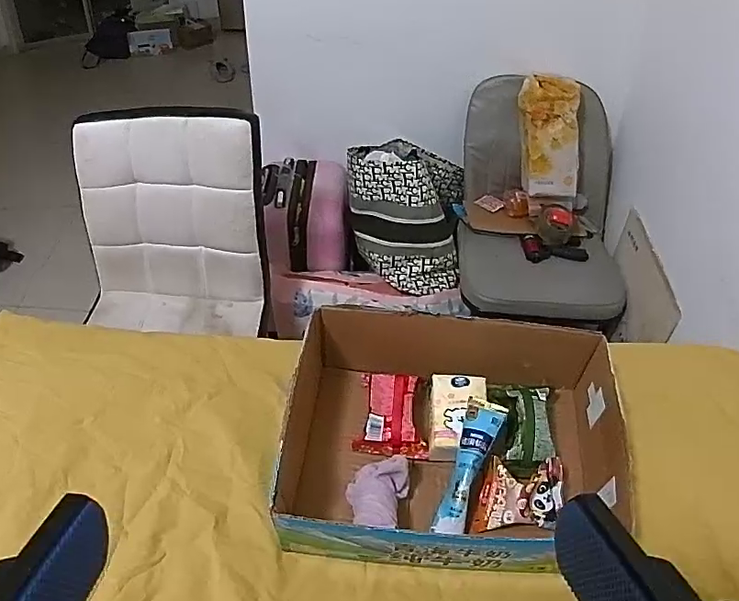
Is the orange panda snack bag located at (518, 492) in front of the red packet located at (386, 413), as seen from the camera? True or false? True
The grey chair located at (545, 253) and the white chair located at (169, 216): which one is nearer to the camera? The white chair
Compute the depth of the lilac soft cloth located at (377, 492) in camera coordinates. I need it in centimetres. About 52.6 cm
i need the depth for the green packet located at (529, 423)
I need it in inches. About 22.6 in
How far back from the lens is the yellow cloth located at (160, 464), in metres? About 0.576 m
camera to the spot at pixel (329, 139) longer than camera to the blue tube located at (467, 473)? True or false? True
